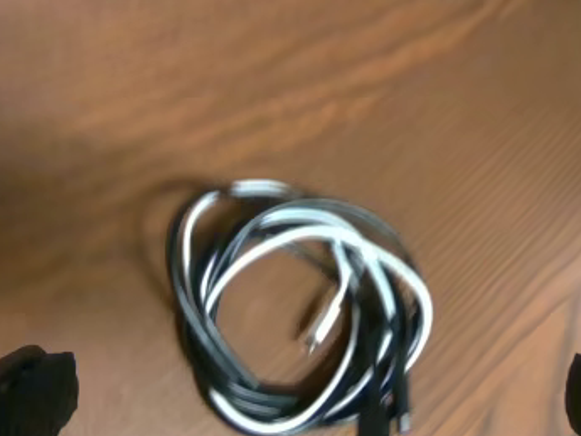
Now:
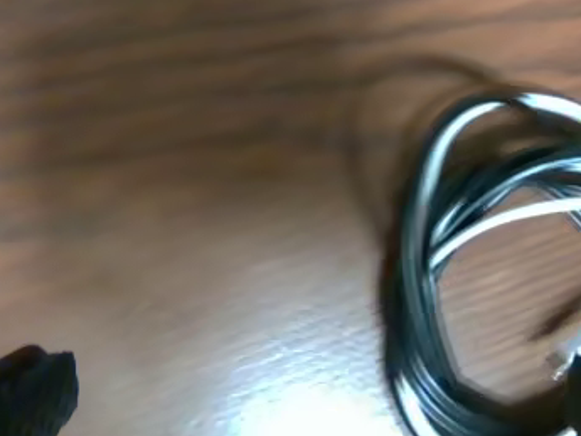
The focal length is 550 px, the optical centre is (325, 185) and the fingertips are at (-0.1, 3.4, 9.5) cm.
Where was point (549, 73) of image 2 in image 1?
[246, 168]
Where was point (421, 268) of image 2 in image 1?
[201, 316]
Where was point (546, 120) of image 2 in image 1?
[250, 200]
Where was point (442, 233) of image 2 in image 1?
[206, 287]
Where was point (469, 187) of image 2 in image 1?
[214, 250]
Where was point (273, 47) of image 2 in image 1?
[55, 203]
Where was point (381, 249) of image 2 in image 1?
[172, 314]
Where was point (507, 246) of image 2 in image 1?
[255, 285]
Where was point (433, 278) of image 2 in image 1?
[212, 320]
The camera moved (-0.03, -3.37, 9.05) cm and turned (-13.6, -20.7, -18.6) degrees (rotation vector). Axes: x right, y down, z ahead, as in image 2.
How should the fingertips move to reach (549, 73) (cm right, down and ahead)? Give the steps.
Same point in image 1: (246, 168)
Lens distortion: small
Without the rotation = (246, 168) rotated by (13.6, 20.7, 18.6) degrees = (478, 41)
Shift in x = 478 - 549 = -71 px
Pixels from centre = 478 - 325 = 153 px
Depth = (focal length * move right - pixels from centre * move ahead) / shift = (550 * (-0.03) - 153 * 9.05) / (-71) = (-16.5 - 1384.65) / (-71) = -1401.15 / (-71) = 19.7 cm
Right of the camera = (x - centre x) * depth / focal length = (549 - 325) * 19.7 / 550 = 8.0 cm
Down from the camera = (y - centre y) * depth / focal length = (73 - 185) * 19.7 / 550 = -4.0 cm
From the fingertips = (right, down, depth) - fingertips = (8.0, -4.0, 19.7) - (-0.1, 3.4, 9.5) = (8.1, -7.4, 10.2) cm
Would the fingertips close on that exact spot? no
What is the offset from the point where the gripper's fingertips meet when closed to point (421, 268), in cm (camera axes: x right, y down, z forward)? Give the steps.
Same point in image 1: (201, 316)
Lens distortion: small
Without the rotation = (201, 316) rotated by (13.6, 20.7, 18.6) degrees = (387, 170)
Shift in y = 170 - 268 = -98 px
Pixels from centre = 170 - 185 = -15 px
Depth = (focal length * move down - pixels from centre * move ahead) / shift = (550 * (-3.37) - (-15) * 9.05) / (-98) = (-1853.5 - (-135.75)) / (-98) = -1717.75 / (-98) = 17.5 cm
Right of the camera = (x - centre x) * depth / focal length = (421 - 325) * 17.5 / 550 = 3.1 cm
Down from the camera = (y - centre y) * depth / focal length = (268 - 185) * 17.5 / 550 = 2.6 cm
From the fingertips = (right, down, depth) - fingertips = (3.1, 2.6, 17.5) - (-0.1, 3.4, 9.5) = (3.2, -0.8, 8.0) cm
Would the fingertips close on that exact spot? no
